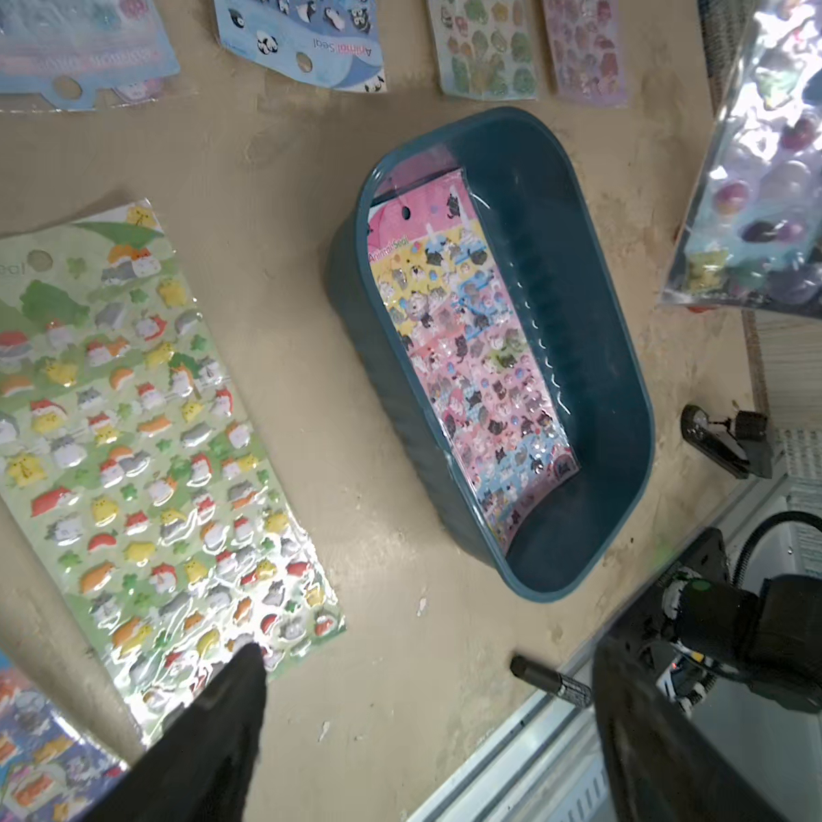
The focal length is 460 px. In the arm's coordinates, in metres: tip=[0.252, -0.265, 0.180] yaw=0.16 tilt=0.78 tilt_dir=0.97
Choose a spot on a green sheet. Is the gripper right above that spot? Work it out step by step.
Green sheet: pixel (103, 426)
Where the gripper would land: (247, 526)
Gap right in the image ≈ -0.060 m
Gap up in the image ≈ 0.047 m
Image right, in the arm's axes = (cos(yaw), sin(yaw)) = (cos(0.16), sin(0.16)) = (0.987, 0.159)
Image up, in the arm's axes = (-sin(yaw), cos(yaw)) = (-0.159, 0.987)
Move = gap right × image right + gap up × image up = -0.060 × (0.987, 0.159) + 0.047 × (-0.159, 0.987) = (-0.067, 0.037) m
New position = tip + move = (0.252, -0.265) + (-0.067, 0.037) = (0.185, -0.228) m
Distance to move = √((-0.067)² + 0.037²) = 0.077 m
Lined up (within 0.02 m)? 0.077 ≥ 0.02, so no
